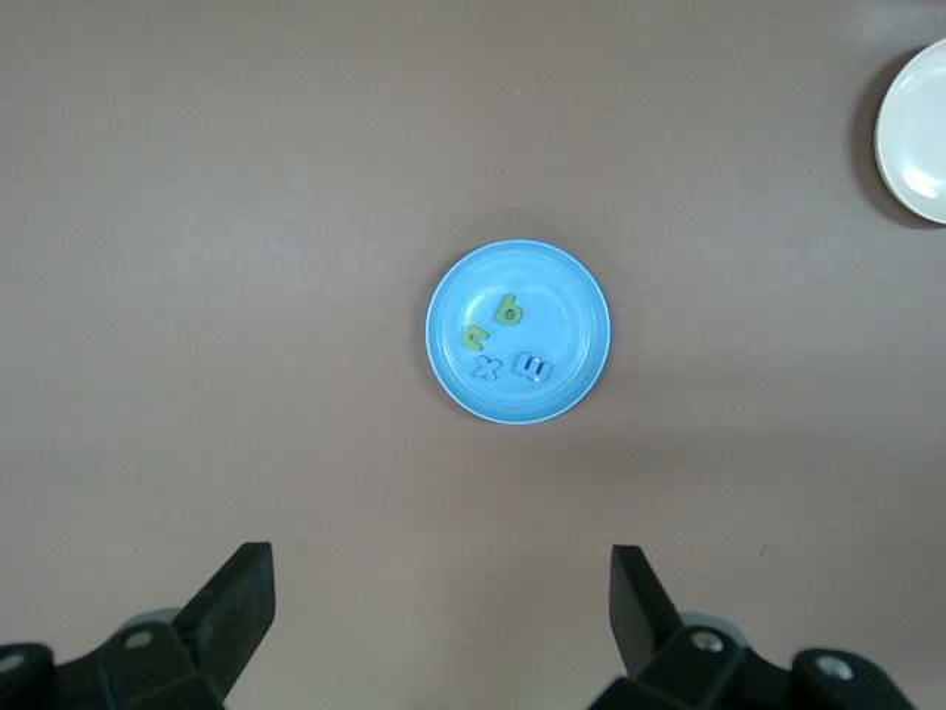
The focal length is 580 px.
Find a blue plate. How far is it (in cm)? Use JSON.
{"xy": [518, 317], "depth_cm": 63.7}
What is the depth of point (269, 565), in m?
0.151
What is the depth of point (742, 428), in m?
0.665
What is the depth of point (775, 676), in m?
0.102
